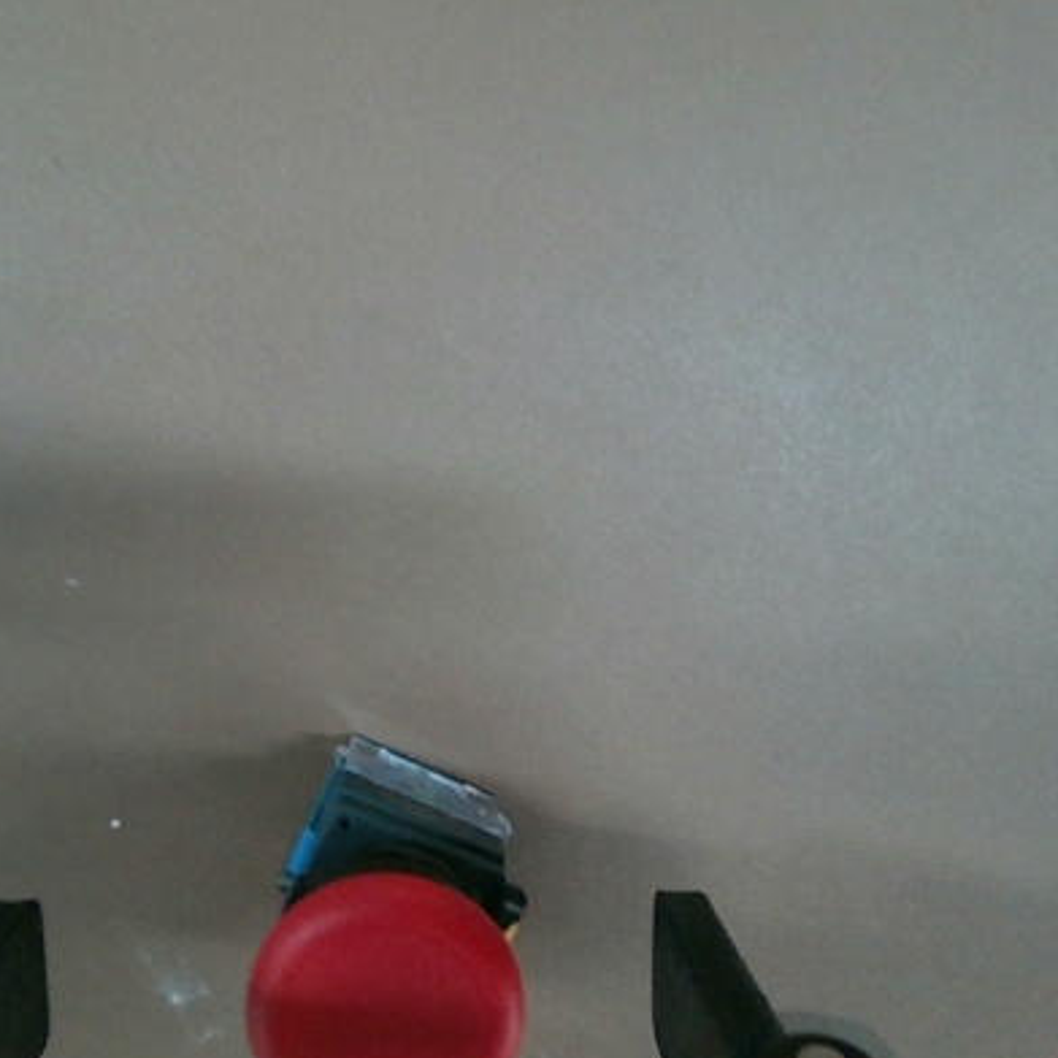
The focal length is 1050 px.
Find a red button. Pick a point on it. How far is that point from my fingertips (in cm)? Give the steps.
Where the fingertips would meet: at (353, 922), depth ≈ 16.4 cm
Red button: at (385, 989), depth ≈ 15.5 cm
Ahead = object depth - fingertip depth = 15.5 - 16.4 = -0.9 cm
Right of the fingertips ≈ 0.5 cm
Down from the fingertips ≈ 0.6 cm
Straight-line distance = √(ahead² + right² + down²) = √((-0.9)² + 0.5² + 0.6²) = 1.2 cm
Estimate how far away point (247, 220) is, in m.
0.207
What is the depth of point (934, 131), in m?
0.206
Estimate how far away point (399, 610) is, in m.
0.215
